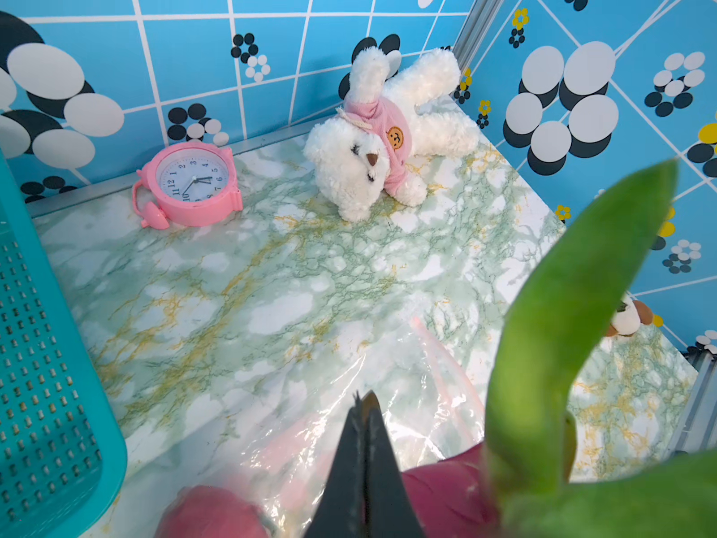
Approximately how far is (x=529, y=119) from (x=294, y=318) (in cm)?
61.5

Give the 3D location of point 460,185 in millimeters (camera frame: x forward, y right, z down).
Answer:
(570, 195, -151)

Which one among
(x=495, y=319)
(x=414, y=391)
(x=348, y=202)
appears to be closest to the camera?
(x=414, y=391)

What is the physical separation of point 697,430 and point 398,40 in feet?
2.572

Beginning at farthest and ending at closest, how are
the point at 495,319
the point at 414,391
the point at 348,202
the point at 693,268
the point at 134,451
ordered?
the point at 693,268
the point at 495,319
the point at 348,202
the point at 414,391
the point at 134,451

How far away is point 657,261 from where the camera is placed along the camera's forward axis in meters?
0.571

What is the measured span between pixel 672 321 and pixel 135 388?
0.894m

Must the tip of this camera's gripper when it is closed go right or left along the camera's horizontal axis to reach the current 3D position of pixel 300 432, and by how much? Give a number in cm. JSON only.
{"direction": "left", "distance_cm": 6.4}

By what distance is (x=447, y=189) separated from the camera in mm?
556

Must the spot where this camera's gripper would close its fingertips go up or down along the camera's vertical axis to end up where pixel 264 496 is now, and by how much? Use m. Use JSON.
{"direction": "down", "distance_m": 0.168}

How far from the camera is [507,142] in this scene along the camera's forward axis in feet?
2.235

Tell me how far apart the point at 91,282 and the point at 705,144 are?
2.852 ft

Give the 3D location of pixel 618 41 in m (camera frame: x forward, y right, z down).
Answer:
(0.470, 0.423, -0.346)

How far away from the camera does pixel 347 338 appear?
398 millimetres

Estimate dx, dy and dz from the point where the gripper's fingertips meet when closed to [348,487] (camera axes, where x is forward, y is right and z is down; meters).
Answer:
(-0.031, -0.002, -0.002)

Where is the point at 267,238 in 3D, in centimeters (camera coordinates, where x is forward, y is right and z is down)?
(42.4, -12.8, -4.2)

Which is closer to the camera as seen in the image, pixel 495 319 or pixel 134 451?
pixel 134 451

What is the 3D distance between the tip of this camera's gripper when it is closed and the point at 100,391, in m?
0.238

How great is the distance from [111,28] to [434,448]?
1.827ft

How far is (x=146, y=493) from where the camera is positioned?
292mm

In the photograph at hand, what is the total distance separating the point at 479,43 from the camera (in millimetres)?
626

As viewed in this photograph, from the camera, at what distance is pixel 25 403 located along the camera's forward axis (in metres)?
0.293

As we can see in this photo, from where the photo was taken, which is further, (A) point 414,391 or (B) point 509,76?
(B) point 509,76

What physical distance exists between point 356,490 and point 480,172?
63.1 cm

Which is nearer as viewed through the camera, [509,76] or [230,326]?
[230,326]

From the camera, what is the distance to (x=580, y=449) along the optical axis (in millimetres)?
423

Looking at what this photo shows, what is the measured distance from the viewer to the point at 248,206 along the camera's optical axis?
17.12 inches
